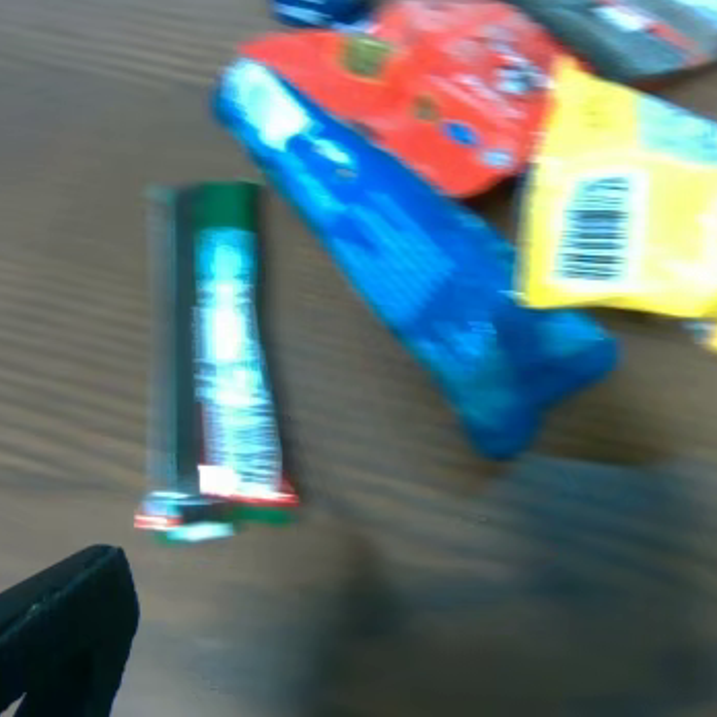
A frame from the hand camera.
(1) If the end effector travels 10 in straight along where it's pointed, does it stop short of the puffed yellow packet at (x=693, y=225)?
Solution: no
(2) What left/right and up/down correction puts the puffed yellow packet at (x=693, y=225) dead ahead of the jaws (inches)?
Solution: right by 3.0; up by 0.7
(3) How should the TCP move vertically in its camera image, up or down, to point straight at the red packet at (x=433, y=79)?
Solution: up
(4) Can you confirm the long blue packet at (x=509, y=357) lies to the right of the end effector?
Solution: yes
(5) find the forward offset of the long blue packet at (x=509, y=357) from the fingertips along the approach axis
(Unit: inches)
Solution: 4.1
